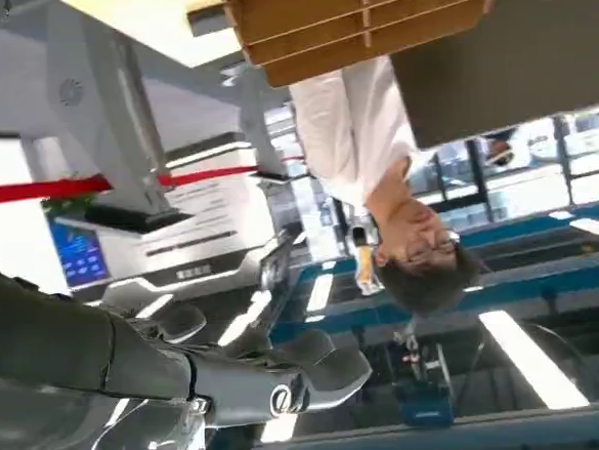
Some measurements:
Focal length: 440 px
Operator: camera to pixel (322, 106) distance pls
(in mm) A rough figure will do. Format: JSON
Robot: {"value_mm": 937}
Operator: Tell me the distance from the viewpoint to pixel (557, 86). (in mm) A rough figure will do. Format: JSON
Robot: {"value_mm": 439}
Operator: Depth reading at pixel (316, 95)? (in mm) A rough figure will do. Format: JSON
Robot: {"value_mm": 930}
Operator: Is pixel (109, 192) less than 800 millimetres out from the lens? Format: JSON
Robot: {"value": false}
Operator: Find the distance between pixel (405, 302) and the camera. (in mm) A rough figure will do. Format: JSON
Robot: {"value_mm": 1074}
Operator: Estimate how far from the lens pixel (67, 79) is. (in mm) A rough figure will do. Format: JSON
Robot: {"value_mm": 1420}
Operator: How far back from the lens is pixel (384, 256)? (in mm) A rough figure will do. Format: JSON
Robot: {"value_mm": 1106}
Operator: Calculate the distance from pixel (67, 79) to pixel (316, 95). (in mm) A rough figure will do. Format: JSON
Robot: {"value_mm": 978}
